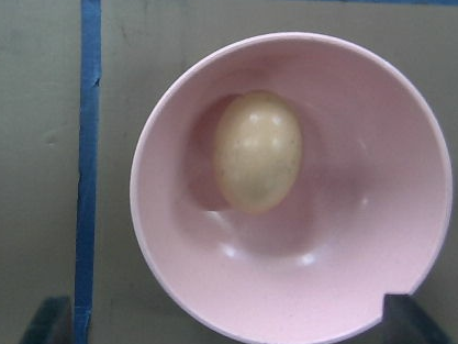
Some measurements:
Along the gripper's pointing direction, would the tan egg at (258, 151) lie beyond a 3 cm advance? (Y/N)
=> Y
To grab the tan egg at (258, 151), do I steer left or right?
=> Right
